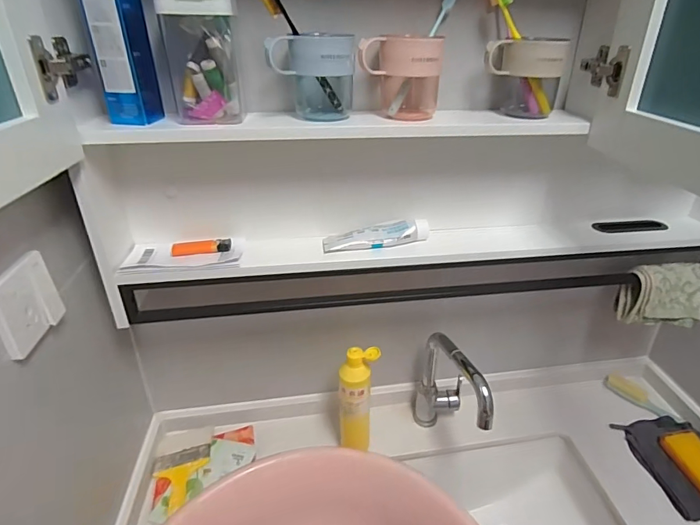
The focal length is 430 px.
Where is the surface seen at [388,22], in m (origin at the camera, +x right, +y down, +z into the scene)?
(0.058, -0.352, 0.603)

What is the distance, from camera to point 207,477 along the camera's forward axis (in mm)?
783

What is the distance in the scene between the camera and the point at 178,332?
0.787 metres

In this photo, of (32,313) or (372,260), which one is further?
(372,260)

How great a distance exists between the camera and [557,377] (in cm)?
96.9

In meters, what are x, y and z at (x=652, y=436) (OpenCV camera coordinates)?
(0.577, 0.328, 0.800)

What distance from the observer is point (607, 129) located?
1.742ft

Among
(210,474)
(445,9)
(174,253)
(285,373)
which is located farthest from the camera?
(285,373)

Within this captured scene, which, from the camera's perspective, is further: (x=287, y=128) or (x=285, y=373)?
(x=285, y=373)

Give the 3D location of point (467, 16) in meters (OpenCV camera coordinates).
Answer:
(0.169, -0.351, 0.579)

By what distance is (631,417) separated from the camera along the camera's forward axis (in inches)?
33.47

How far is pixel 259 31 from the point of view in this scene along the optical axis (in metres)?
0.574

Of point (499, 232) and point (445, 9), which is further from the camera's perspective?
point (499, 232)

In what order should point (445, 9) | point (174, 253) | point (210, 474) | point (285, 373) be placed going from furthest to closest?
1. point (285, 373)
2. point (210, 474)
3. point (174, 253)
4. point (445, 9)

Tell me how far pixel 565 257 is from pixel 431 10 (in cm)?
42.0

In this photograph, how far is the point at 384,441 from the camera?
2.812 ft

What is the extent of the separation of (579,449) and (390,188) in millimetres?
609

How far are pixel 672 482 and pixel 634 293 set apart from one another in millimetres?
330

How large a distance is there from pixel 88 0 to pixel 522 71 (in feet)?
1.718

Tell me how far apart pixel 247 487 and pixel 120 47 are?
1.797 feet

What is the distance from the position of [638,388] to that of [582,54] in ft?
2.351

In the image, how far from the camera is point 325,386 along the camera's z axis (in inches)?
36.34

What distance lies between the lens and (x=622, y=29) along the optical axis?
1.600 ft
